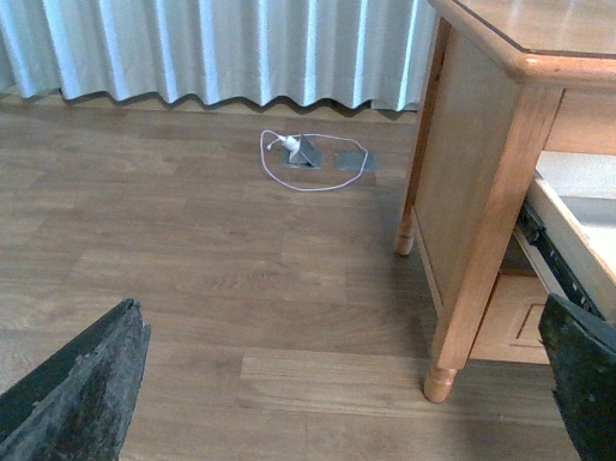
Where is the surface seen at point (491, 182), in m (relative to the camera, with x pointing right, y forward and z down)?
(0.184, 0.484, -0.048)

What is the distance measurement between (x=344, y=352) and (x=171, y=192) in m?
0.638

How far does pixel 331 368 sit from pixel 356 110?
3.820 ft

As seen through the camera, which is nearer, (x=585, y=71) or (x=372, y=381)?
(x=585, y=71)

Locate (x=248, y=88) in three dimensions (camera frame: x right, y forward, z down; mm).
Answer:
(-205, 1629, -490)

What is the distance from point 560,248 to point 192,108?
1.444 m

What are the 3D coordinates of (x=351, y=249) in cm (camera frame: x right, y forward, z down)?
(9.3, 103.2, 4.1)

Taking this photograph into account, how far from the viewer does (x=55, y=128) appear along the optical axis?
1469 millimetres

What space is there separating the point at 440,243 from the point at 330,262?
1.075 feet

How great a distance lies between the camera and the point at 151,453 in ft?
2.062

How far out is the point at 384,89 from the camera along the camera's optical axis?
1633 mm

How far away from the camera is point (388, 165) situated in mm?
1376

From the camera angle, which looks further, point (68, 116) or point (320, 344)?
point (68, 116)

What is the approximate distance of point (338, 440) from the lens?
2.167 feet

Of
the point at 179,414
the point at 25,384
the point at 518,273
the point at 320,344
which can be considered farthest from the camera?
the point at 320,344

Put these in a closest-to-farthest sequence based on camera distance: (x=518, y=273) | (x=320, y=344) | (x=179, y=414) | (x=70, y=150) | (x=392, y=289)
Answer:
(x=518, y=273), (x=179, y=414), (x=320, y=344), (x=392, y=289), (x=70, y=150)

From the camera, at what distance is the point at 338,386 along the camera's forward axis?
0.736 meters

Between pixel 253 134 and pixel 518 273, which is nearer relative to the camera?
pixel 518 273

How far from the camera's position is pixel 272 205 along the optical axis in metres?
1.162

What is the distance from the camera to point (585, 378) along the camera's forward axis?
3.39 inches

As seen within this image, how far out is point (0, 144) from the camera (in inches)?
53.66

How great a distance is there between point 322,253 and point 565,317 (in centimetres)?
92.3

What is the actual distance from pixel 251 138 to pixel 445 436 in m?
1.052
